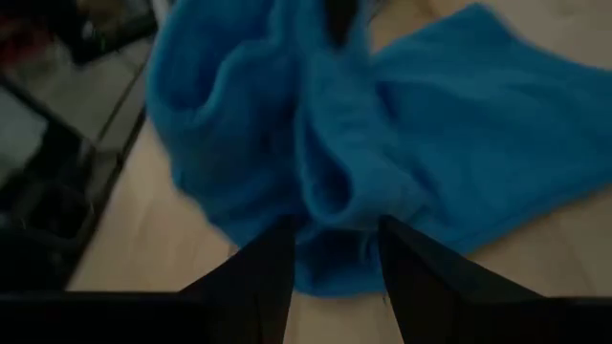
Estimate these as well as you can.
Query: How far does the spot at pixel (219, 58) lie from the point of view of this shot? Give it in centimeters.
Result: 10.9
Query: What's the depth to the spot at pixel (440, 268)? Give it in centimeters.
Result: 6.8
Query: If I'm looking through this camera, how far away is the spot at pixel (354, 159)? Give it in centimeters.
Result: 10.4
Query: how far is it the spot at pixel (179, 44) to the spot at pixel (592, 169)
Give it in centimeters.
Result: 18.9
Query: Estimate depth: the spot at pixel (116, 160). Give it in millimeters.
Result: 342
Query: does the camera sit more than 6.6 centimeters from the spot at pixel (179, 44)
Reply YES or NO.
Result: YES
